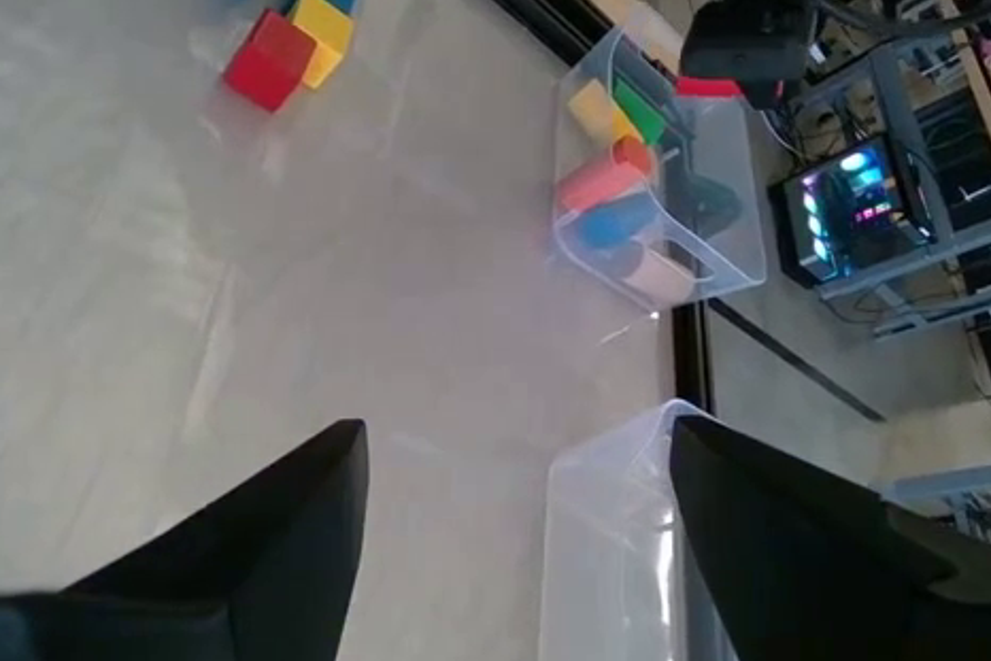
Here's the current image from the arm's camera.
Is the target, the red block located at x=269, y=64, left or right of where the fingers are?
left

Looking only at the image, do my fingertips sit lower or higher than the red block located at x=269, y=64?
lower

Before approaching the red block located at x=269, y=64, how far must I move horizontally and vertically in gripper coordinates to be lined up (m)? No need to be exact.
left 0.10 m and up 0.06 m

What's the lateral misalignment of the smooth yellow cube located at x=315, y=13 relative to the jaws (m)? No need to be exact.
left 0.08 m

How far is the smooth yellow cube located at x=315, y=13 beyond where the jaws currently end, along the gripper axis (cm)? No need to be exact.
29 cm

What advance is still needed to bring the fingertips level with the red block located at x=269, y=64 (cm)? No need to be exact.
25 cm

